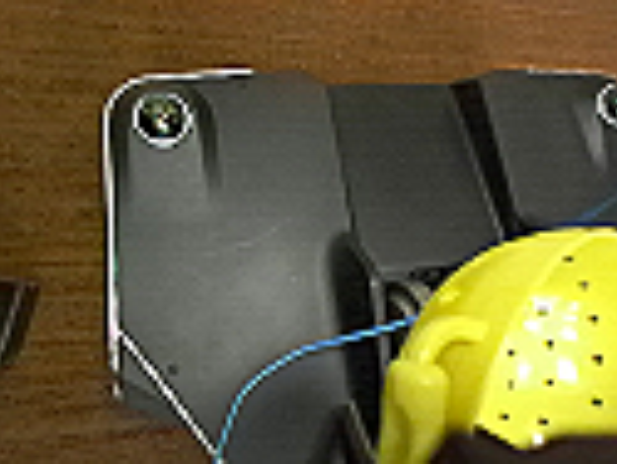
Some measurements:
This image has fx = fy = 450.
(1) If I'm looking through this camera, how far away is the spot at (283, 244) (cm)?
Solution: 43.0
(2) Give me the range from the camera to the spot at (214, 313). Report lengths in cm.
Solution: 40.0
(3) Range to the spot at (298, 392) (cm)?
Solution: 39.0
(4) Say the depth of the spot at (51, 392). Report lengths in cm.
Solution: 60.2
